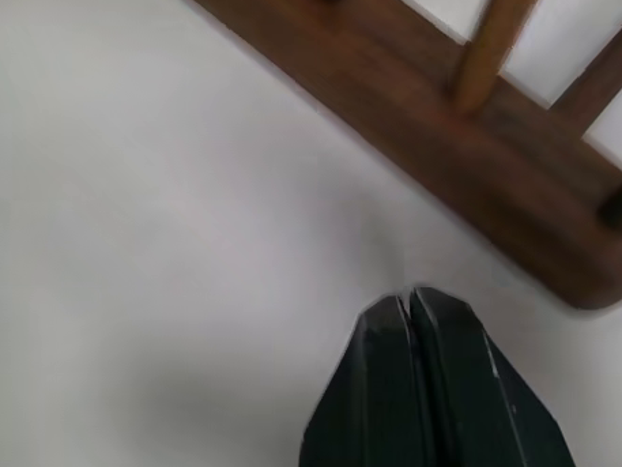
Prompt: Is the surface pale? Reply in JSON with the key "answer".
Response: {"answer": "yes"}

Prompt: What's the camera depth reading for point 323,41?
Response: 12.9 centimeters

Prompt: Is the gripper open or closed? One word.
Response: Closed

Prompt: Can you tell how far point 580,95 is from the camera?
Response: 13.6 centimeters

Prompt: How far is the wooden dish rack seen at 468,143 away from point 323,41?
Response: 4.2 centimeters

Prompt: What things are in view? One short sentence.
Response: A brown wooden frame with rods, a pale surface and dark gripper fingers are in view.

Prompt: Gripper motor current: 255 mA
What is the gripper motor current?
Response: 255 mA

